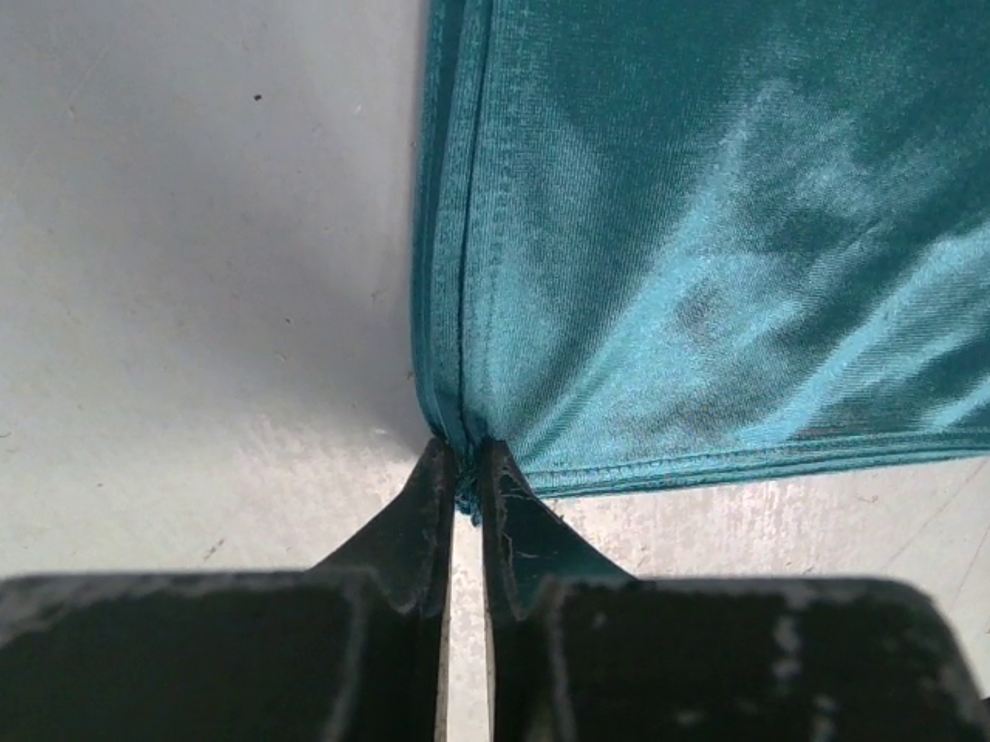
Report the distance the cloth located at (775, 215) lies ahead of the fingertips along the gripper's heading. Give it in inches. 1.4
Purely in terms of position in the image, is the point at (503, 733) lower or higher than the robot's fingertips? lower
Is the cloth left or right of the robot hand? right
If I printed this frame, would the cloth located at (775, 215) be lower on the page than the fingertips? no
